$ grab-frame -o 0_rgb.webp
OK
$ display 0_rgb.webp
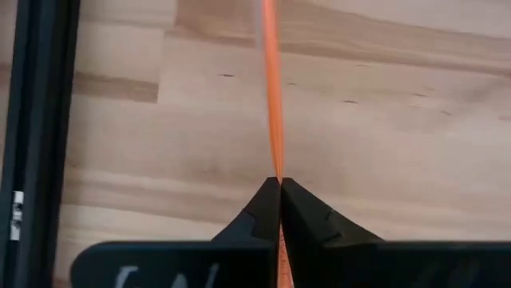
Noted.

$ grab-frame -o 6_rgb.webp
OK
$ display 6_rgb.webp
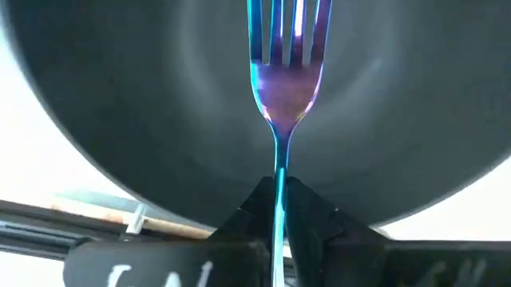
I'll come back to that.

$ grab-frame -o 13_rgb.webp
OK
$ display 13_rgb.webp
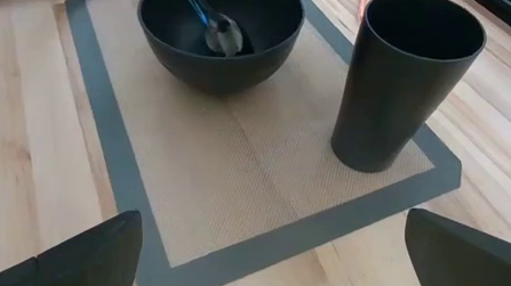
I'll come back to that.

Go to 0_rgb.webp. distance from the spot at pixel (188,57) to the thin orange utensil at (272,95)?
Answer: 2 inches
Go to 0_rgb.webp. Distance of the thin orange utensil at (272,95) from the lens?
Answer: 6 inches
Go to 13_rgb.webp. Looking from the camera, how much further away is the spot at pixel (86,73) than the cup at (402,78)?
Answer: 6 inches
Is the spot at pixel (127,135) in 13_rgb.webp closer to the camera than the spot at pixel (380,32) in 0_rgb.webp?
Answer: No
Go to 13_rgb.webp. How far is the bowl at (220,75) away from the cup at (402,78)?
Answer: 6 inches
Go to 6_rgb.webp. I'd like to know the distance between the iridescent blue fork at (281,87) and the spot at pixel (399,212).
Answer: 3 inches
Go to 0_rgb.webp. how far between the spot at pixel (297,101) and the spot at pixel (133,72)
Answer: 4 inches
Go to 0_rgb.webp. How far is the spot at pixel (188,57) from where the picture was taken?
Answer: 6 inches
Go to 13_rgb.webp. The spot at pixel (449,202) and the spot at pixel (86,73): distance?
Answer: 14 inches
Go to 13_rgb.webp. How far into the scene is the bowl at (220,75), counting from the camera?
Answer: 12 inches
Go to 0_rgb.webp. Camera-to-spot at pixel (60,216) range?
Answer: 6 inches
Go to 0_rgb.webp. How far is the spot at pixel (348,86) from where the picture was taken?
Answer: 6 inches
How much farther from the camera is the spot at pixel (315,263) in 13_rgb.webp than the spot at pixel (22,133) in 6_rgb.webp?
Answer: 3 inches
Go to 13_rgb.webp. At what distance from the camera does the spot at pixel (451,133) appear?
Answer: 14 inches
